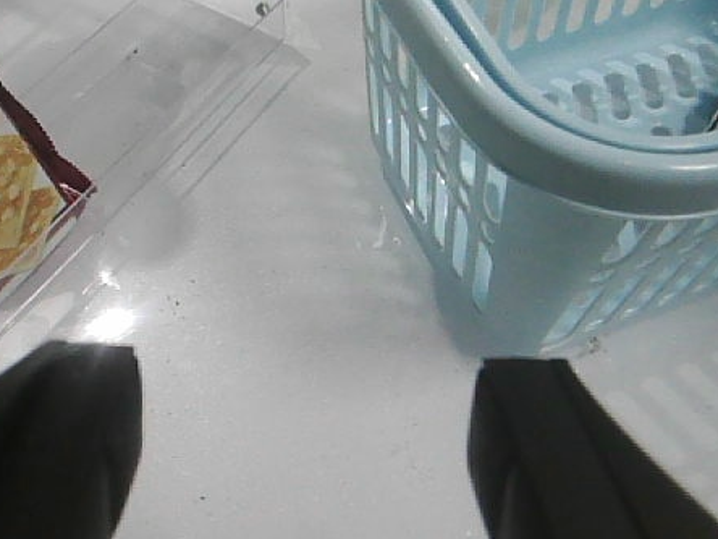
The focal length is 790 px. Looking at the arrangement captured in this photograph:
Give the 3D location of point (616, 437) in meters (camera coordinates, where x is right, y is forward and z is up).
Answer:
(0.030, 0.095, -0.019)

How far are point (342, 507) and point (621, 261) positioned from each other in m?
0.16

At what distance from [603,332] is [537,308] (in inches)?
2.96

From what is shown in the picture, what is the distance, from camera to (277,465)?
35.8cm

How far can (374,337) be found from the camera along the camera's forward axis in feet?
1.29

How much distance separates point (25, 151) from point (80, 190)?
47mm

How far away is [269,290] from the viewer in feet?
1.33

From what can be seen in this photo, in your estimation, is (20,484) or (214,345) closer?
(20,484)

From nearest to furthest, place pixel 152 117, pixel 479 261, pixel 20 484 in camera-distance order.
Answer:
pixel 20 484
pixel 479 261
pixel 152 117

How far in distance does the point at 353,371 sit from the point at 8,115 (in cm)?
20.1

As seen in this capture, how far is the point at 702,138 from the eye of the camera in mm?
222

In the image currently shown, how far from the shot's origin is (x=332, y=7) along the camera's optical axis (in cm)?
52.0

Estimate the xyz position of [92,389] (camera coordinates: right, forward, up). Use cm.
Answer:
(-3.4, 10.1, -1.5)

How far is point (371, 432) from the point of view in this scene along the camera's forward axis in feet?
1.20

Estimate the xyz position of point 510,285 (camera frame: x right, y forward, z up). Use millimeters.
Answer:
(61, 327, -6)

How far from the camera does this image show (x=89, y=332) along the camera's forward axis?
15.27 inches

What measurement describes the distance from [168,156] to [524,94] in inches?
10.77

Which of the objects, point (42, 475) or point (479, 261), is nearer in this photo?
point (42, 475)

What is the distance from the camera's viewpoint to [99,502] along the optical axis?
0.310 ft

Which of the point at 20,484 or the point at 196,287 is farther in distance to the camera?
the point at 196,287

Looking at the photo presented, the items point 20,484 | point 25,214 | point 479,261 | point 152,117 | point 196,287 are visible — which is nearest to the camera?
point 20,484

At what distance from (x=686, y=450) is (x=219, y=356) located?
0.22 meters

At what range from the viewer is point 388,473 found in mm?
358
